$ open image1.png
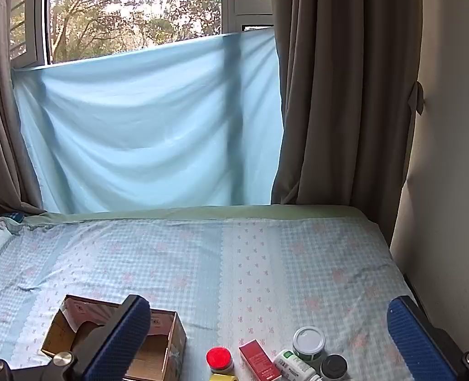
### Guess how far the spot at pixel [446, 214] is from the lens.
64.8 cm

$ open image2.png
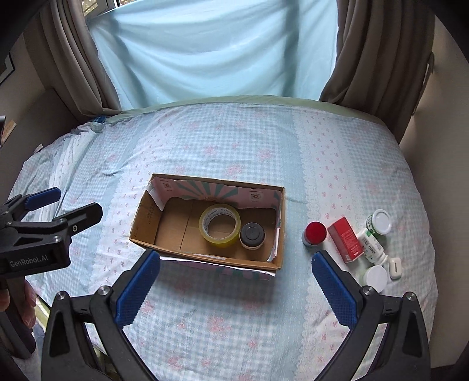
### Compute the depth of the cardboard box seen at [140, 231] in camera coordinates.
37.0 cm

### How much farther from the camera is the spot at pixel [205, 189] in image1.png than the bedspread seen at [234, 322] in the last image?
92.7 cm

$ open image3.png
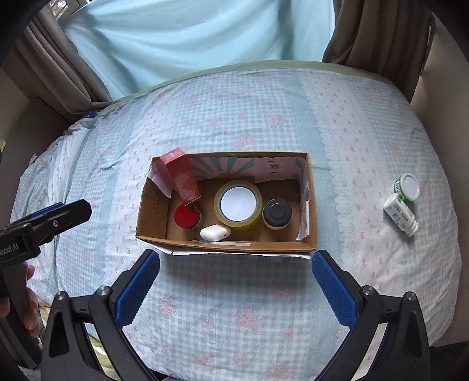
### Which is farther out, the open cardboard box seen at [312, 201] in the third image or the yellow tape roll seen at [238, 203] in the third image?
the yellow tape roll

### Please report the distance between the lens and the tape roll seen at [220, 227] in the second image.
43.3 cm

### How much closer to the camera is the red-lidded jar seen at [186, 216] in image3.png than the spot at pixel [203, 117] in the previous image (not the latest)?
28.6 cm

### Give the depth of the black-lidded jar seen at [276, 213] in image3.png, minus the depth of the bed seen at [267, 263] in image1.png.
-45.4 cm

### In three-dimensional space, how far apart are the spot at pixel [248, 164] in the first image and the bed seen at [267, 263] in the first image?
52.6 cm

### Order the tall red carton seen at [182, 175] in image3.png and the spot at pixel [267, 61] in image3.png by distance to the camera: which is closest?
the tall red carton seen at [182, 175] in image3.png

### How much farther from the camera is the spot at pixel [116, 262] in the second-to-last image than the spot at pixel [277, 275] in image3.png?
8.3 cm

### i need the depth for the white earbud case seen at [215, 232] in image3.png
32.3 cm

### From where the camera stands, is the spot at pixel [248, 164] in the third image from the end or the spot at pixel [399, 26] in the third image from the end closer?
the spot at pixel [399, 26] in the third image from the end

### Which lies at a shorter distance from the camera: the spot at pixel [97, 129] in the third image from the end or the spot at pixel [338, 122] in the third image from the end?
the spot at pixel [338, 122] in the third image from the end

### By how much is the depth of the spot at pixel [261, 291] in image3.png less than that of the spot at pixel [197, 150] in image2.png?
24.2 cm

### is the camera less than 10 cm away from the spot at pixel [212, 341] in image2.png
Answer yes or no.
no

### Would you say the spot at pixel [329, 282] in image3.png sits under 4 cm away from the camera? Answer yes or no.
no

